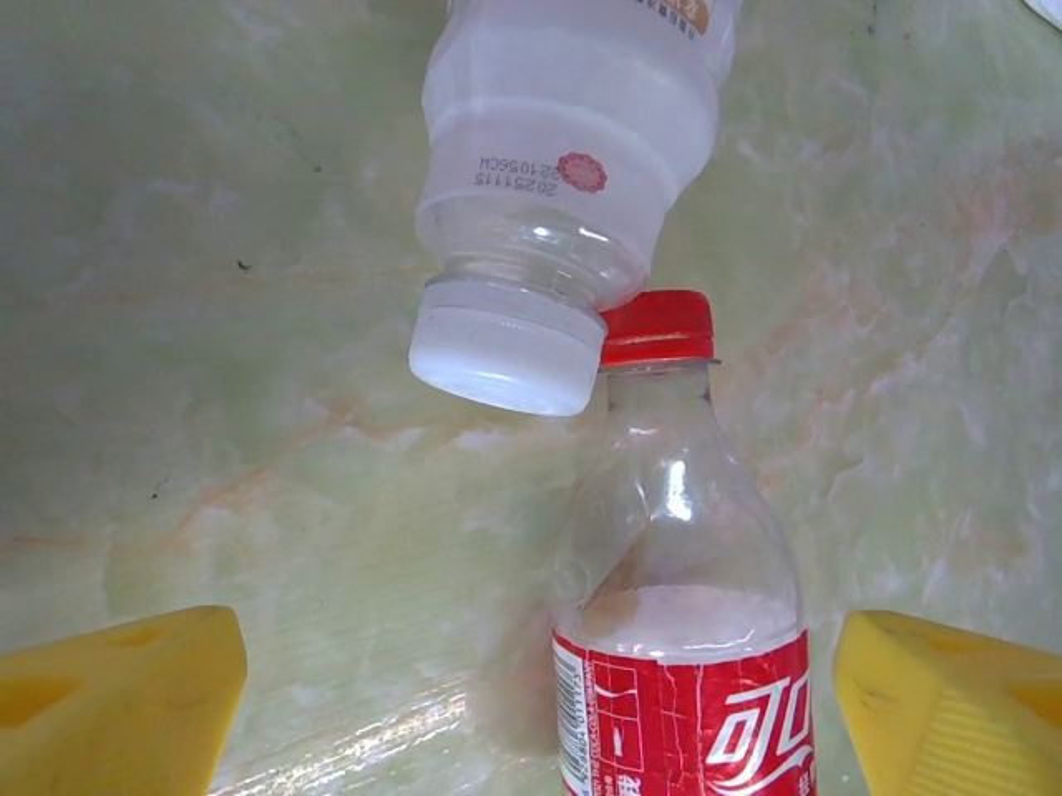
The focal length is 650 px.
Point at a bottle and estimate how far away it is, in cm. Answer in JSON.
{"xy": [681, 630], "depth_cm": 14.1}
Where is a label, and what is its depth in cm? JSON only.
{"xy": [647, 728], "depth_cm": 13.9}
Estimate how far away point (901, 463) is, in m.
0.267
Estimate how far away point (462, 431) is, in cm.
17.3
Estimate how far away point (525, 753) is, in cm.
17.8
